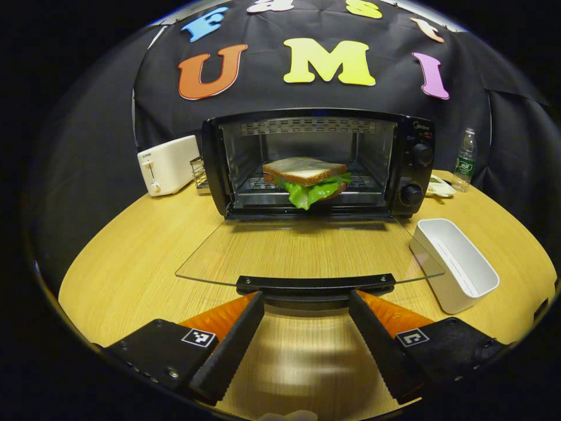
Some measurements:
Estimate the distance that separates the white toaster at (168,165) and the surface at (290,178). Answer: 36 cm
Determine whether the white toaster at (168,165) or the black handle at (314,285) is closer to the camera. Answer: The black handle
camera to the surface at (259,80) longer than camera to the surface at (290,172)? Answer yes or no. Answer: Yes
From this vantage point, how far off is the surface at (253,280)? Answer: 15 cm
